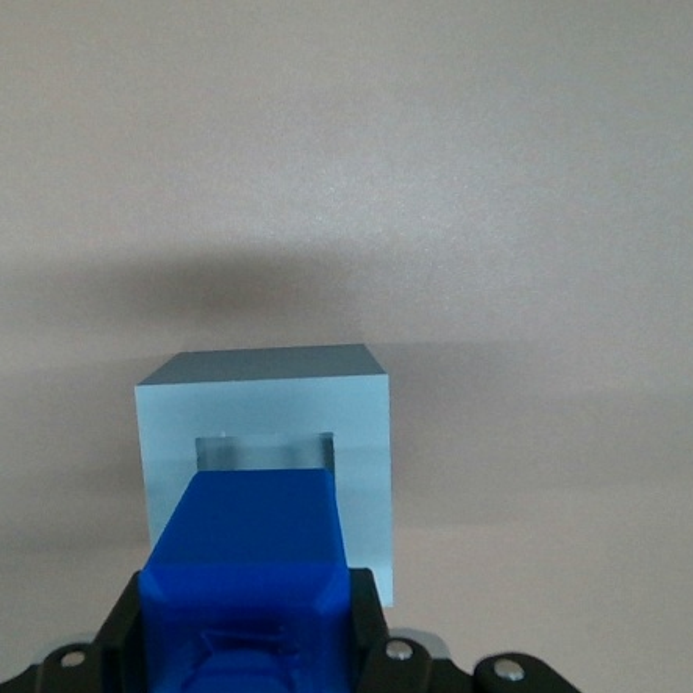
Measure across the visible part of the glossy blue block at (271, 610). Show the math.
Actual span ≈ 4.3 cm
Edge pixels: (143, 610), (348, 610)
Span in pixels = 348 − 143 = 205 px
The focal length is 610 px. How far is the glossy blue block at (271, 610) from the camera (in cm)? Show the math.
Depth = focal length × actual span / span in pixels = 610 × 4.3 / 205 = 12.8 cm
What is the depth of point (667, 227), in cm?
27.8
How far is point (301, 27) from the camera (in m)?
0.265
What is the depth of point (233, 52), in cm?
26.7
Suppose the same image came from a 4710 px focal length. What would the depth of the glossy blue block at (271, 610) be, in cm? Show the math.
Depth = focal length × actual span / span in pixels = 4710 × 4.3 / 205 = 98.8 cm
